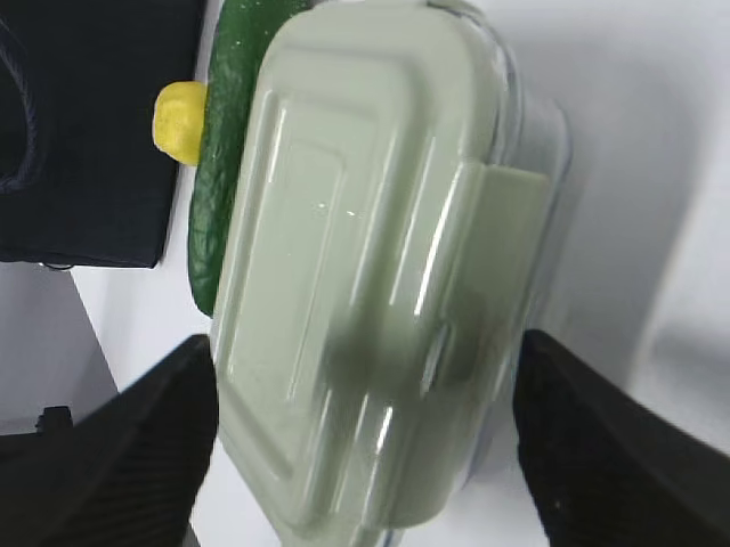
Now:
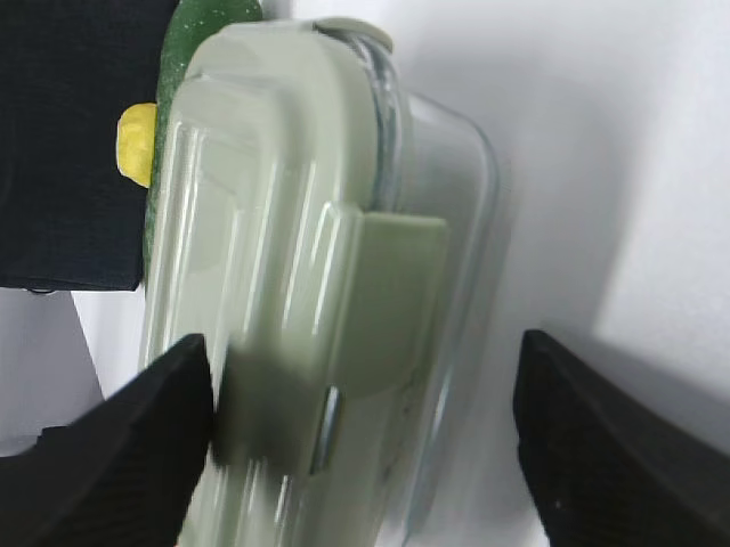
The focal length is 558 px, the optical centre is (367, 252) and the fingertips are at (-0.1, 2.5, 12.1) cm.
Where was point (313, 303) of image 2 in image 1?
[429, 254]
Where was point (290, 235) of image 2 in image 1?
[409, 190]
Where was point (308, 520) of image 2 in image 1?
[411, 445]
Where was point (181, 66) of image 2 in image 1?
[238, 44]
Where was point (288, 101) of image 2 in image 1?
[411, 69]
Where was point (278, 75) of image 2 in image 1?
[398, 47]
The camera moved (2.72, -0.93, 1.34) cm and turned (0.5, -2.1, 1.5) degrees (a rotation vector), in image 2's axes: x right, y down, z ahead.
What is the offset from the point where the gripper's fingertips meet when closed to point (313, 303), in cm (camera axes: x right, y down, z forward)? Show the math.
In image 1: (429, 254)
Lens distortion: small
Corrected for the turn = (429, 254) rotated by (-0.5, 2.1, -1.5) degrees = (450, 257)
Disparity in x = 450 - 313 = 137 px
Pixels from centre = 450 - 367 = 83 px
Depth = (focal length * move right - pixels from centre * move ahead) / disparity = (558 * 2.72 - 83 * 1.34) / 137 = (1517.76 - 111.22) / 137 = 1406.54 / 137 = 10.3 cm
Right of the camera = (x - centre x) * depth / focal length = (313 - 367) * 10.3 / 558 = -1.0 cm
Down from the camera = (y - centre y) * depth / focal length = (303 - 252) * 10.3 / 558 = 0.9 cm
Offset = (right, down, depth) - fingertips = (-1.0, 0.9, 10.3) - (-0.1, 2.5, 12.1) = (-0.9, -1.6, -1.8) cm
Would closing now pinch that exact spot? no
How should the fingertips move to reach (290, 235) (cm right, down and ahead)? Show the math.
In image 1: (409, 190)
Lens distortion: small
Corrected for the turn = (409, 190) rotated by (-0.5, 2.1, -1.5) degrees = (428, 193)
Disparity in x = 428 - 290 = 138 px
Pixels from centre = 428 - 367 = 61 px
Depth = (focal length * move right - pixels from centre * move ahead) / disparity = (558 * 2.72 - 61 * 1.34) / 138 = (1517.76 - 81.74) / 138 = 1436.02 / 138 = 10.4 cm
Right of the camera = (x - centre x) * depth / focal length = (290 - 367) * 10.4 / 558 = -1.4 cm
Down from the camera = (y - centre y) * depth / focal length = (235 - 252) * 10.4 / 558 = -0.3 cm
Offset = (right, down, depth) - fingertips = (-1.4, -0.3, 10.4) - (-0.1, 2.5, 12.1) = (-1.3, -2.8, -1.7) cm
Would closing now pinch that exact spot? no
